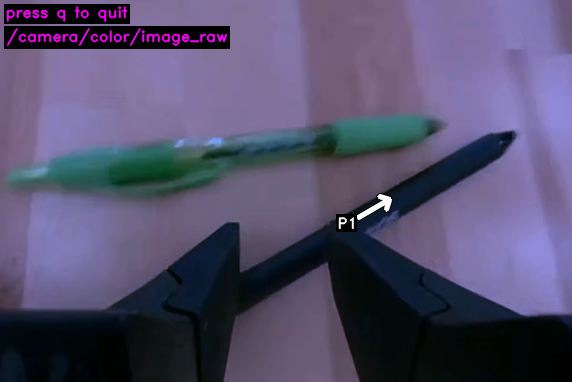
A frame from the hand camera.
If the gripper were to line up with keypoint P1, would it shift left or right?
Right.

